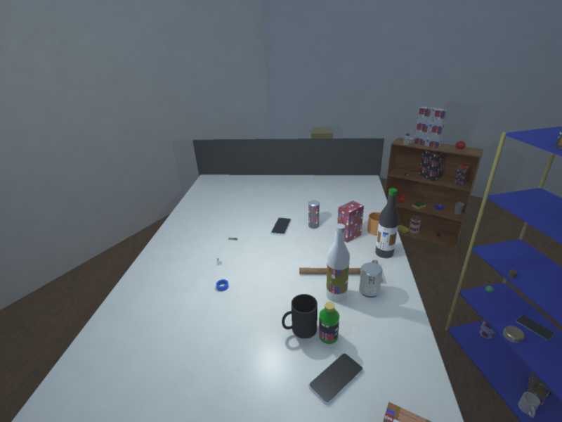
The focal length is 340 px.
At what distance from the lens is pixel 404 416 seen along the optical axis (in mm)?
818

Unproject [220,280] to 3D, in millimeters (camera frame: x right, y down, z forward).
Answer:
(-236, 271, 1301)

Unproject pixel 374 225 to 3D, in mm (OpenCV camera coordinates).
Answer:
(428, 66, 1529)

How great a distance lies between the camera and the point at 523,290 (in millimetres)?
1521

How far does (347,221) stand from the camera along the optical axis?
4.802 ft

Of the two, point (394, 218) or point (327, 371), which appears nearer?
point (327, 371)

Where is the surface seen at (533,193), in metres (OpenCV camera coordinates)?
(1.248, -0.089, 1.656)

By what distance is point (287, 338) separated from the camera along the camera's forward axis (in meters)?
1.077

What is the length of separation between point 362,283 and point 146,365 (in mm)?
753

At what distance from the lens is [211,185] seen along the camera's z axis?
82.88 inches

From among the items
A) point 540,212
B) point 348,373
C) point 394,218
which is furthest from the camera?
point 540,212

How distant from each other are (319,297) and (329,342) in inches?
7.94

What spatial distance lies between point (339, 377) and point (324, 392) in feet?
0.209

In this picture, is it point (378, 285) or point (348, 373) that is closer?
point (348, 373)

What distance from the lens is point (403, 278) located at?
129.8cm

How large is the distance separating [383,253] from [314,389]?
0.664m

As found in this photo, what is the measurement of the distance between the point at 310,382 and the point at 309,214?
0.806 m

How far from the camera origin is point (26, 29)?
218.1 cm

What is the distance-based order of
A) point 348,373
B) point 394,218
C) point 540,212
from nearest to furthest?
point 348,373 < point 394,218 < point 540,212

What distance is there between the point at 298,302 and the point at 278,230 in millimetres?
558

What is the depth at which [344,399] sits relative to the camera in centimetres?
89.9

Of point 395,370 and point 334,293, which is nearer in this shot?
point 395,370

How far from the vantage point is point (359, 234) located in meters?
1.548
